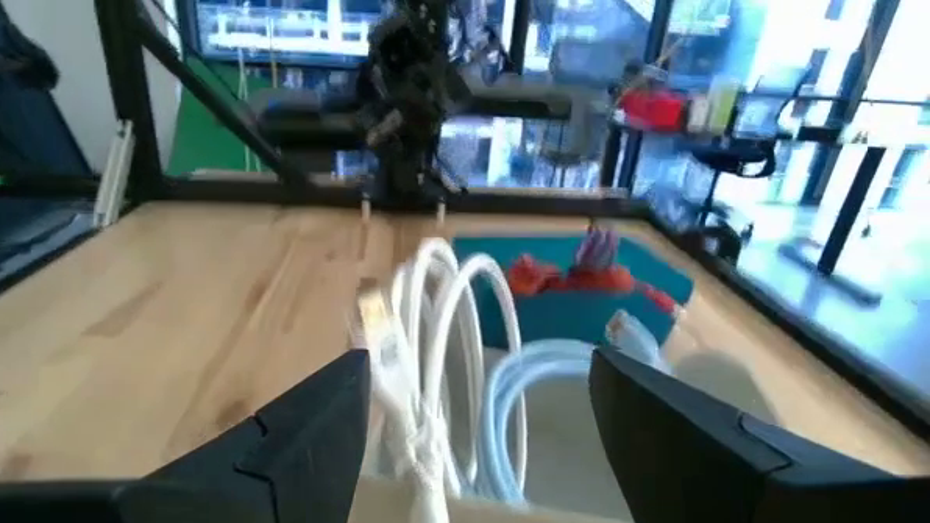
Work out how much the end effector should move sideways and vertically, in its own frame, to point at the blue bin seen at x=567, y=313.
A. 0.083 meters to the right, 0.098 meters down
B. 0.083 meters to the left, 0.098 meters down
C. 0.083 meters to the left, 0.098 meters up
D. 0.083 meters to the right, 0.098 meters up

A.

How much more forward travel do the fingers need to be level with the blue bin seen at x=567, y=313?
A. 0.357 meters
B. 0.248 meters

B.

